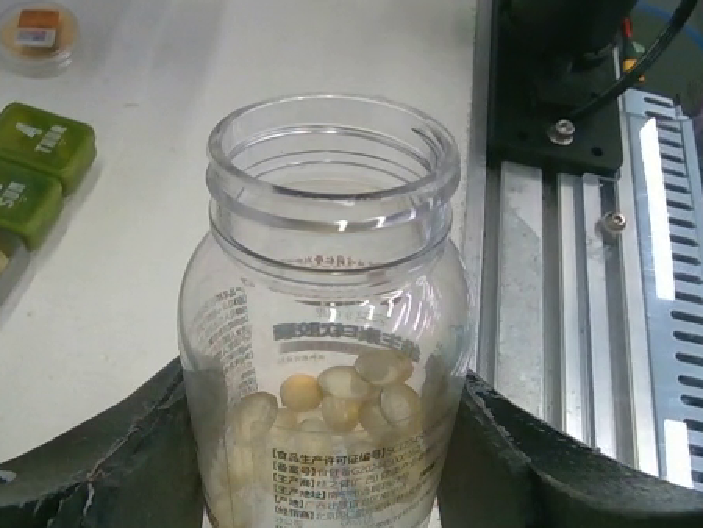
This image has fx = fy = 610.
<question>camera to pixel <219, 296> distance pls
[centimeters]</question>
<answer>The distance from the camera to pixel <219, 296> is 9.2 cm.</answer>
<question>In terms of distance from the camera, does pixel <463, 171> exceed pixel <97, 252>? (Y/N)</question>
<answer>Y</answer>
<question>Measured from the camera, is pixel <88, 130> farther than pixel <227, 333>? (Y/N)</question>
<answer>Y</answer>
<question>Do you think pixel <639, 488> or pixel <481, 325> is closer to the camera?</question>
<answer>Checking pixel <639, 488> against pixel <481, 325>, the one with less depth is pixel <639, 488>.</answer>
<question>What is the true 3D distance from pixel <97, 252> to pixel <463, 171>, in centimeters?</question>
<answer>The vector from pixel <97, 252> to pixel <463, 171> has a length of 17.7 cm.</answer>
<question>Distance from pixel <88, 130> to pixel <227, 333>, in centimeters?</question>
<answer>A straight line from pixel <227, 333> to pixel <88, 130> would be 20.0 cm long.</answer>
